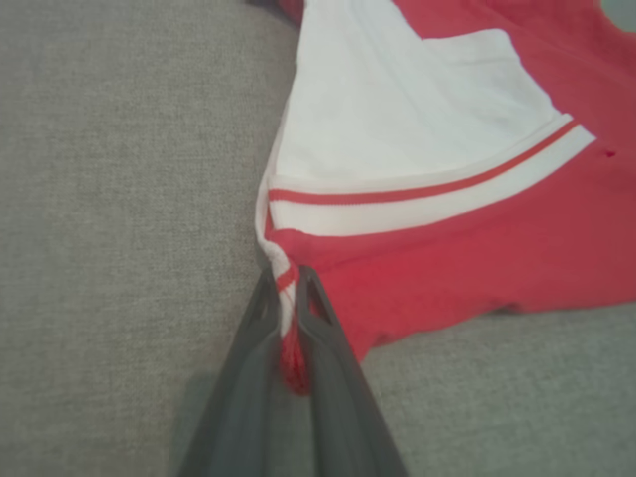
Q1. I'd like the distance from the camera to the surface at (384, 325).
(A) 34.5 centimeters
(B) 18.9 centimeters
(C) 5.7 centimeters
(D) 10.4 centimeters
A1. D

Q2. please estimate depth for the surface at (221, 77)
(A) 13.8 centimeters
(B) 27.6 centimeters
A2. A

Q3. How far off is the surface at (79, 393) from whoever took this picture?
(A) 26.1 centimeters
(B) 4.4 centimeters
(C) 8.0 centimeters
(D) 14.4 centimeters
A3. C

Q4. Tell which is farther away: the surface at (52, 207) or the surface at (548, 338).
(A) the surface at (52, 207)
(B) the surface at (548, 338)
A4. B

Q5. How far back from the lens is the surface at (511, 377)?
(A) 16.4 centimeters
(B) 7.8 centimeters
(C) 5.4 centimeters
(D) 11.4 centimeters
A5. D

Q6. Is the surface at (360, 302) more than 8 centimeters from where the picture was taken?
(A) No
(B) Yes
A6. B

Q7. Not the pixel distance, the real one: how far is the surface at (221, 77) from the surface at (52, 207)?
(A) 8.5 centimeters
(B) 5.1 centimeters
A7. A

